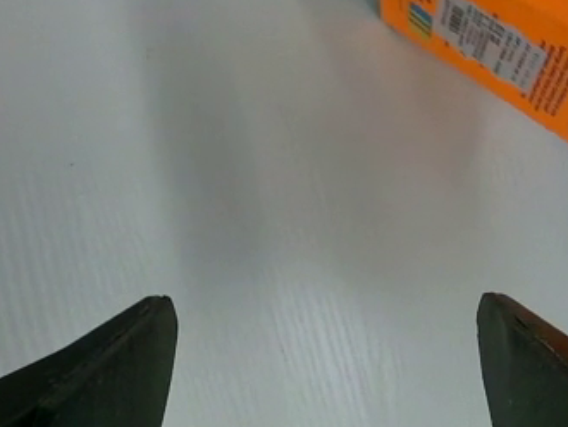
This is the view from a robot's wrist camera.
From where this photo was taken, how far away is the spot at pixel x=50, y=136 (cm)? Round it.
27 cm
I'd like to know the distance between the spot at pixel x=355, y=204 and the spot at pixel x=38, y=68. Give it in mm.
147 mm
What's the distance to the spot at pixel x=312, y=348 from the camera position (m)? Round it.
0.31 m
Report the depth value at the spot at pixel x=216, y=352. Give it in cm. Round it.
29 cm
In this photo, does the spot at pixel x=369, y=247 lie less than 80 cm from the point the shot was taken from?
Yes
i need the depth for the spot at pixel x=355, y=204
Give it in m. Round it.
0.31 m
